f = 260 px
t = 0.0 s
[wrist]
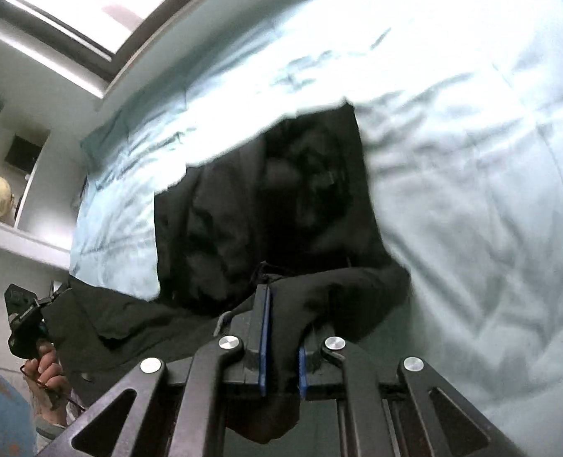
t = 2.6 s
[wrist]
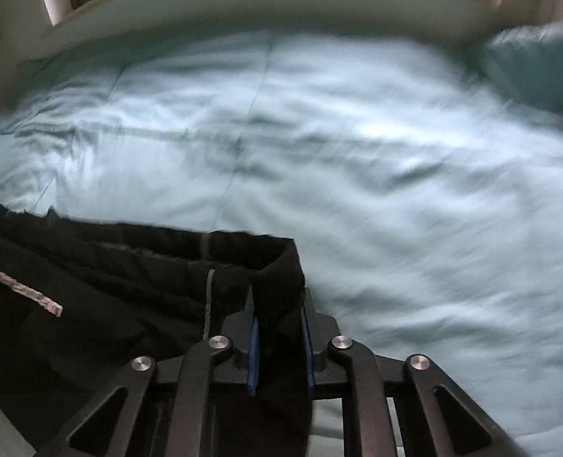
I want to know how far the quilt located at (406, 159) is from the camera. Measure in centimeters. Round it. ~26 centimetres
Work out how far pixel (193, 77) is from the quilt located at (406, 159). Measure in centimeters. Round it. ~38 centimetres
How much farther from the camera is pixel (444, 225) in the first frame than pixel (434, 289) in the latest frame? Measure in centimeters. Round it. 7 centimetres
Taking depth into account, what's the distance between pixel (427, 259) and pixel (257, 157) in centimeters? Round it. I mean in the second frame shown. ~22 centimetres
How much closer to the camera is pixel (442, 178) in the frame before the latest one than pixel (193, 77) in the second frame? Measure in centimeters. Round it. 10 centimetres
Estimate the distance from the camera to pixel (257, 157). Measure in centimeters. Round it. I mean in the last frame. ~30 centimetres
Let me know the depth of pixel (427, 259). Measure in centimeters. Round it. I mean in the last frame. ~21 centimetres
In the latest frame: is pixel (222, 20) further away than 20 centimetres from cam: yep
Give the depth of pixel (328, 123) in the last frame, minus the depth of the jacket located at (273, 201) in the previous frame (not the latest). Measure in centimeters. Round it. -5 centimetres
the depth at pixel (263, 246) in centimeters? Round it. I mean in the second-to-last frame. ~36 centimetres
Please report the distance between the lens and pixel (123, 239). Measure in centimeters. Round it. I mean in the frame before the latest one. ~68 centimetres
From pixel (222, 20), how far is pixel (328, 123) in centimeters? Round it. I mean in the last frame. ~38 centimetres
